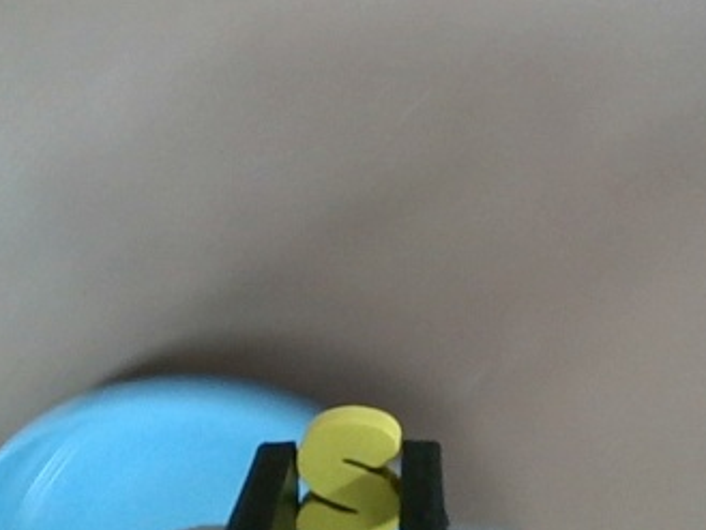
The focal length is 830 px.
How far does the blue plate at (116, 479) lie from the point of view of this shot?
33.6 cm
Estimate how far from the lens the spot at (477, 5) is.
25.6 cm
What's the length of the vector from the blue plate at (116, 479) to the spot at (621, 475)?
19.1 cm
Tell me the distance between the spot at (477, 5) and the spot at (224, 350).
15.4 cm
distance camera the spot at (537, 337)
29.5 cm
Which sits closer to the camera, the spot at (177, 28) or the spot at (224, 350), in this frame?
the spot at (177, 28)
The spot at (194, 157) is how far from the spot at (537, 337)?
13.6 cm
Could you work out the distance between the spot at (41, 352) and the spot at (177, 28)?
13.6 cm
